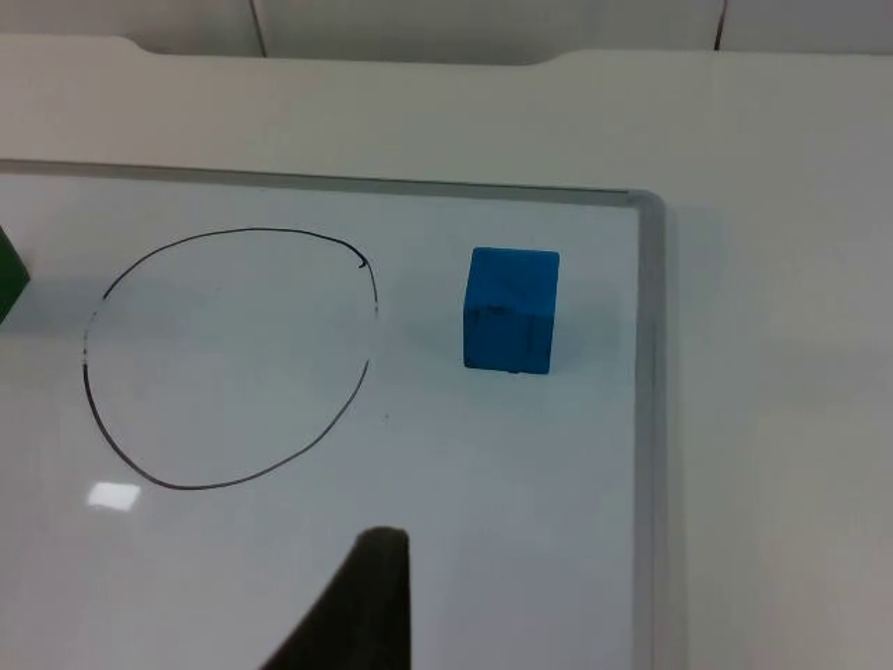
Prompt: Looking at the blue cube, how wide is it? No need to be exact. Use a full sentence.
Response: The span of the blue cube from edge to edge is 47 mm.

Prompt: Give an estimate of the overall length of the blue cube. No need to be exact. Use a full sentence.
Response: The maximum extent of the blue cube is roughly 69 mm.

